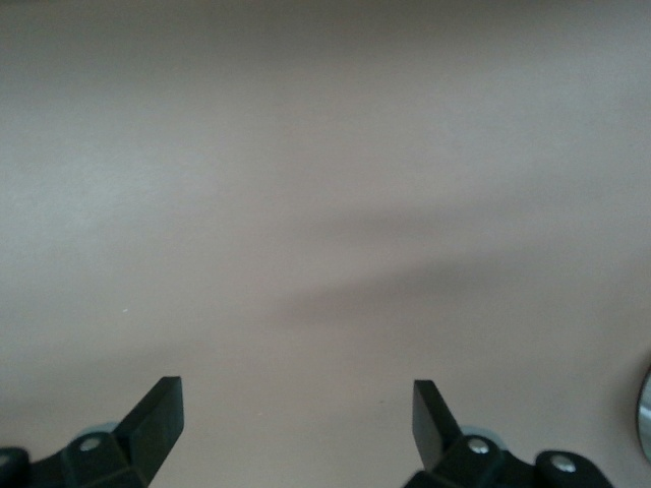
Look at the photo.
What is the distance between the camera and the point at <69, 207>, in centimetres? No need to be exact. 37 centimetres, roughly.
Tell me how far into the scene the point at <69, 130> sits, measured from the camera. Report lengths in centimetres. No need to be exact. 36 centimetres or so.
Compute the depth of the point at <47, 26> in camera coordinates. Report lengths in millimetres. 346 millimetres or so.
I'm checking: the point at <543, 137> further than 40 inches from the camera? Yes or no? no
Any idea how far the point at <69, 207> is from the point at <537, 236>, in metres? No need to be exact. Estimated: 0.48 metres.
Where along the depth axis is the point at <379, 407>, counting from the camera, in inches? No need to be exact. Its depth is about 17 inches.
